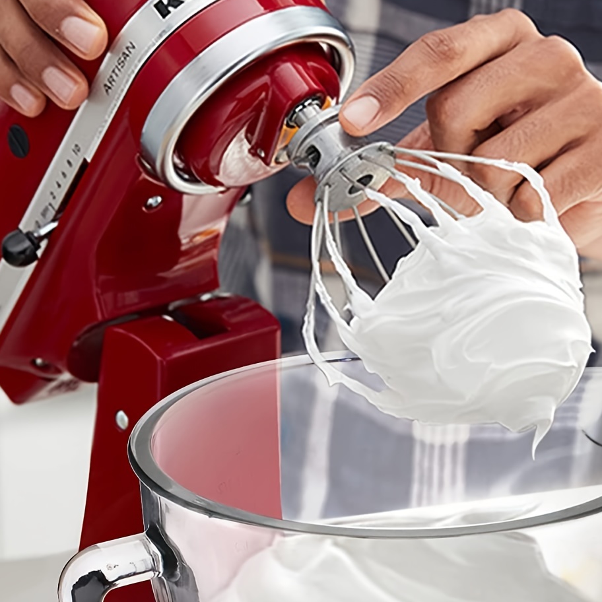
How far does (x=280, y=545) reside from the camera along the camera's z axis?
1.40 ft

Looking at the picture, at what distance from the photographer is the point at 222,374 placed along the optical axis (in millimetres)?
525

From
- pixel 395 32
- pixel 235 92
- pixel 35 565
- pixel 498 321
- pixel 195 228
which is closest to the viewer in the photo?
pixel 498 321

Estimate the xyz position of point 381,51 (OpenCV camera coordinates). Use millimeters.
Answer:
(66, -204, 1063)

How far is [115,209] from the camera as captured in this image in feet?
2.04

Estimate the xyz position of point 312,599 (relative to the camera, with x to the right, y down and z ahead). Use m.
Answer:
(0.00, 0.10, 0.45)

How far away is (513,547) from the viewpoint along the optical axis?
0.43m

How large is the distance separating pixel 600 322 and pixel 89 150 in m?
0.61

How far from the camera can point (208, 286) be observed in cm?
69

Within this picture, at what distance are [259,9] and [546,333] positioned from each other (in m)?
0.19

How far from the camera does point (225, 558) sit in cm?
45

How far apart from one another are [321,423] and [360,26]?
56cm

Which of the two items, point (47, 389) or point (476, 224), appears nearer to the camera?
point (476, 224)

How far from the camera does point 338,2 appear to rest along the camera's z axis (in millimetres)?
1071

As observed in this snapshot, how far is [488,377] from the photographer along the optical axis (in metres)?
0.47

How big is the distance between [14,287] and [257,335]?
5.3 inches

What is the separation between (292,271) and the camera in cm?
114

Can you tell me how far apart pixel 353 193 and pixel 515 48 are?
149 millimetres

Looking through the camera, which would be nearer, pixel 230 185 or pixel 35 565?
pixel 230 185

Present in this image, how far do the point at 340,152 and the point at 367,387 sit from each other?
99 mm

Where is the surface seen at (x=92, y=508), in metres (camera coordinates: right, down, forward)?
(-0.11, 0.10, 0.65)

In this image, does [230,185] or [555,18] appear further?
[555,18]

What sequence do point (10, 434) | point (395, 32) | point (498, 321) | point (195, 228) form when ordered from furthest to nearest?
point (10, 434) → point (395, 32) → point (195, 228) → point (498, 321)
